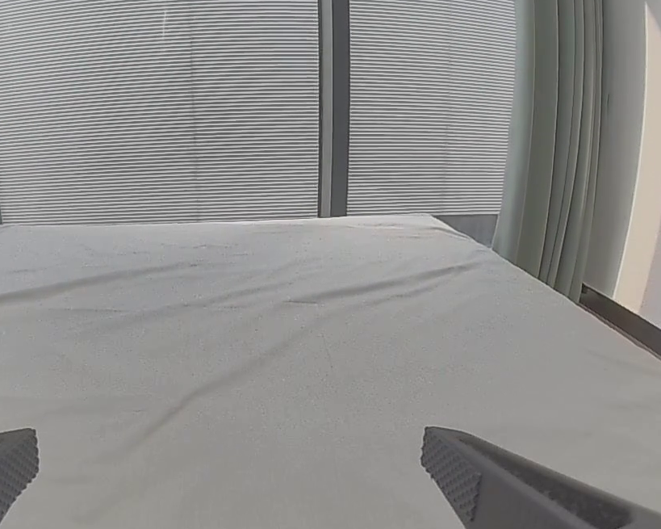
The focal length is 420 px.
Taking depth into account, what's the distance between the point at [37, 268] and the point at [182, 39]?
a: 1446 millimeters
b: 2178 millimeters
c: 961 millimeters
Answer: c: 961 millimeters
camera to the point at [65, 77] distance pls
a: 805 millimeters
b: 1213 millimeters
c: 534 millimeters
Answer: b: 1213 millimeters
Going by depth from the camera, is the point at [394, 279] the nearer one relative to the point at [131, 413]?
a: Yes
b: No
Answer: b: No
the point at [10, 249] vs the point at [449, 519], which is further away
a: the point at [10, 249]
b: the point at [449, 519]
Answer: a: the point at [10, 249]
